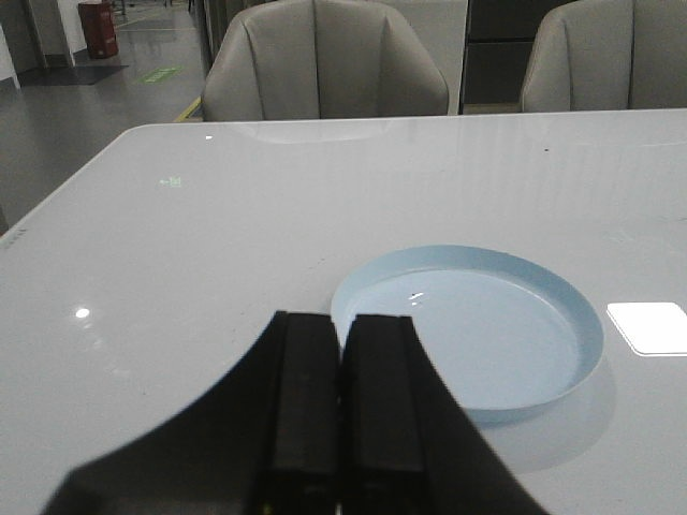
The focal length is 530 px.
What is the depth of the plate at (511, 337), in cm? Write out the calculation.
Real size ≈ 18.3 cm
Edges: (369, 262), (578, 383)
Size in pixels = √((578 − 369)² + (383 − 262)²) = 241 px
Distance = focal length × real size / size in pixels = 530 × 18.3 / 241 = 40.2 cm
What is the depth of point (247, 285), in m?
0.445
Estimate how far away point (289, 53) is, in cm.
110.3
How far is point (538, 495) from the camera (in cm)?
26.9
